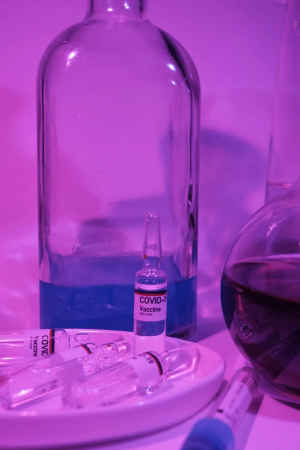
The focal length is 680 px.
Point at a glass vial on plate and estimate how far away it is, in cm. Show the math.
Location: (150, 292)
Opposite edges: (147, 350), (153, 213)
Size in the image = √((153 - 147)² + (350 - 213)²) = 137 px
True size ≈ 6.3 cm
Depth = focal length × true size / size in the image = 680 × 6.3 / 137 = 31.3 cm
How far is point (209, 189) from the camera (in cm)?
42.6
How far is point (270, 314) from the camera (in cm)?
27.2
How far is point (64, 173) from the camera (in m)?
0.352
